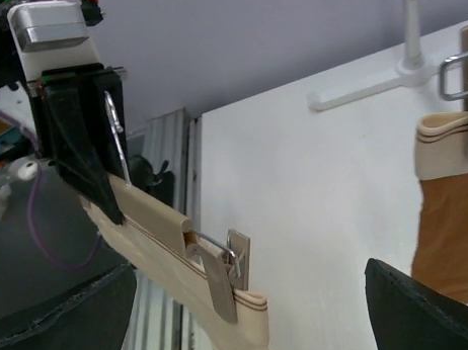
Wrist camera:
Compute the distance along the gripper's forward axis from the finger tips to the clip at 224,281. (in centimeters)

4.0 cm

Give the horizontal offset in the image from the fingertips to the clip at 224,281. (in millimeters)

17 mm left

